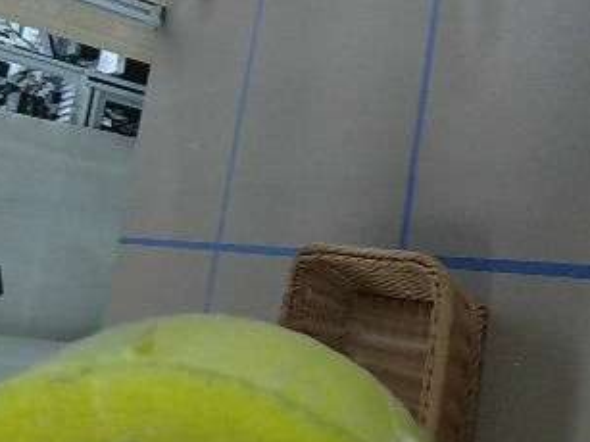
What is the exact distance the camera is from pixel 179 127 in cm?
136.6

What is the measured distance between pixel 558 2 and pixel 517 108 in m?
0.089

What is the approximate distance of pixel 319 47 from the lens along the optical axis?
102.4 centimetres

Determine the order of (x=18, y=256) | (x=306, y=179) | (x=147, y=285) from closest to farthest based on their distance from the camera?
(x=306, y=179), (x=147, y=285), (x=18, y=256)

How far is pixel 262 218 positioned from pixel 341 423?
37.52 inches

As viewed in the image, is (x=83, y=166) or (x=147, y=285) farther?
(x=83, y=166)

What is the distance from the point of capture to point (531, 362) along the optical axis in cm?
64.2

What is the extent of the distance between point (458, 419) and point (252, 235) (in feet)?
1.511

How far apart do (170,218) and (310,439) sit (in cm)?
123.2

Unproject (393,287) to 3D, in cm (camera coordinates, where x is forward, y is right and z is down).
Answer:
(76.4, 8.5, 5.7)

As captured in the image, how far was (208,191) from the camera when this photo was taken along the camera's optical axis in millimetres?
1220

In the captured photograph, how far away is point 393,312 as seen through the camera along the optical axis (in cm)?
78.9

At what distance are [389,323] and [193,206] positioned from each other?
0.531 meters

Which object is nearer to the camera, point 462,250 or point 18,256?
point 462,250

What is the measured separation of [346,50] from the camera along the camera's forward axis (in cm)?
96.7

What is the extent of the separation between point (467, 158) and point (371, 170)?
0.476ft

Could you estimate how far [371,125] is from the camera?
0.891 meters

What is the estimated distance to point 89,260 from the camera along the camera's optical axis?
6.573 ft

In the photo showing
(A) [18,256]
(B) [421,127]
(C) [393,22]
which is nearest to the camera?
(B) [421,127]

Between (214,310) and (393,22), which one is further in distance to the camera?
(214,310)

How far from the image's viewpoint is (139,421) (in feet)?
0.374

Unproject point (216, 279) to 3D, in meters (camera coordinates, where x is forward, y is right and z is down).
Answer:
(1.146, -0.100, 0.074)

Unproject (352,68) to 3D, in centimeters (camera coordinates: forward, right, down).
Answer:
(94.7, 6.2, -16.5)
